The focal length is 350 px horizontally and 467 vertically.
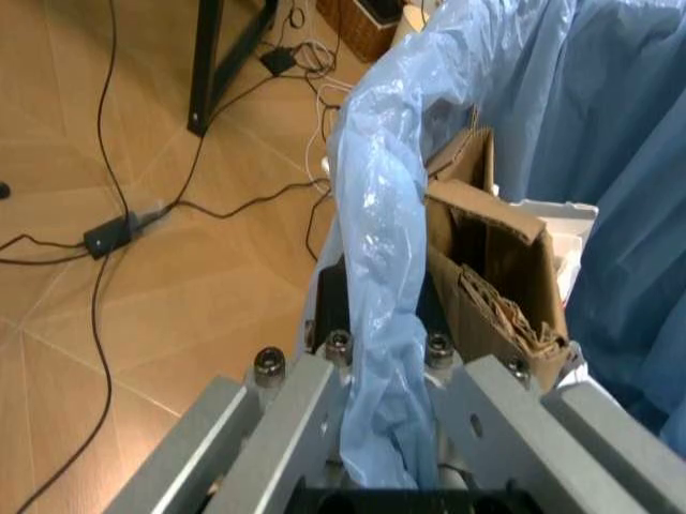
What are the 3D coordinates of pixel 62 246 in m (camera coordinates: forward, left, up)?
(0.857, 0.699, 0.027)

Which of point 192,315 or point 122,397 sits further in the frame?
point 192,315

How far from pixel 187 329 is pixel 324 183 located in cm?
63.9

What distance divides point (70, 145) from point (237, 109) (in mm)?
544

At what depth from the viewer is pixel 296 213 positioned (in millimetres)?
1225

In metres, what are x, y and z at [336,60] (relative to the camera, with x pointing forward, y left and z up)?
(1.784, 0.031, 0.776)

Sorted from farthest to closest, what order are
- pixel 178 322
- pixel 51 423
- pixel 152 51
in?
pixel 152 51, pixel 178 322, pixel 51 423

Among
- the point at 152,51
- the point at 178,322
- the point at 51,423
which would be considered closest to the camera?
the point at 51,423

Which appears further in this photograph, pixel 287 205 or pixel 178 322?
pixel 287 205

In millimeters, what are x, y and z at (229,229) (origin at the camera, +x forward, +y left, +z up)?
(1081, 350, 73)

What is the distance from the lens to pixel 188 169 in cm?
111.3

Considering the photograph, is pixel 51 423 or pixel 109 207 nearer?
pixel 51 423

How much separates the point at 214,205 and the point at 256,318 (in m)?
0.319

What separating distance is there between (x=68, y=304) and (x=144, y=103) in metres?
0.588

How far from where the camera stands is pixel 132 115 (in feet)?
3.661

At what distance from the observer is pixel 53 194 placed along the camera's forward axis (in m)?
0.902

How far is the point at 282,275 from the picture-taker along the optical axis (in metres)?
1.090

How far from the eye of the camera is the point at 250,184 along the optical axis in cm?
119.4

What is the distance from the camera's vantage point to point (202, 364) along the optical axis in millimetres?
875

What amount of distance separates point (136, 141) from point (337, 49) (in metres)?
1.126

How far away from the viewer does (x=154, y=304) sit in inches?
35.11

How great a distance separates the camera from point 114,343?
814 mm

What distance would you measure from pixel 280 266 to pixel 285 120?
21.53 inches
